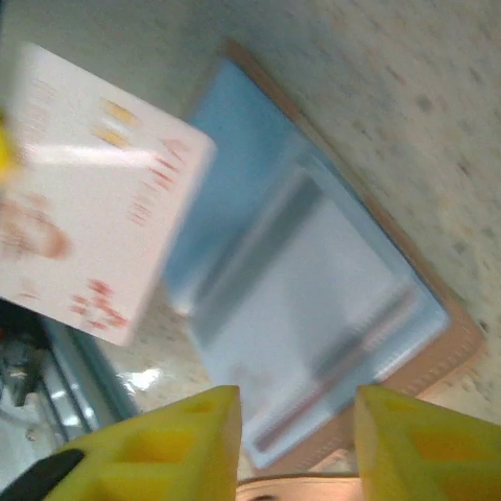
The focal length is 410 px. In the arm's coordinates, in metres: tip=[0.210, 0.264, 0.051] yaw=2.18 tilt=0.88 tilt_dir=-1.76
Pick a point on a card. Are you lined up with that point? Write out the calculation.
Card: pixel (82, 198)
Where the gripper would land if lowered vertically: (377, 382)
Offset right in the image ≈ -0.070 m
Offset up in the image ≈ 0.056 m
Image right, in the arm's axes = (cos(yaw), sin(yaw)) = (cos(2.18), sin(2.18)) = (-0.572, 0.820)
Image up, in the arm's axes = (-sin(yaw), cos(yaw)) = (-0.820, -0.572)
Move = offset right × image right + offset up × image up = -0.070 × (-0.572, 0.820) + 0.056 × (-0.820, -0.572) = (-0.006, -0.089) m
New position = tip + move = (0.210, 0.264) + (-0.006, -0.089) = (0.204, 0.175) m
Length of the move = √((-0.006)² + (-0.089)²) = 0.089 m
Lined up (within 0.02 m)? 0.089 ≥ 0.02, so no
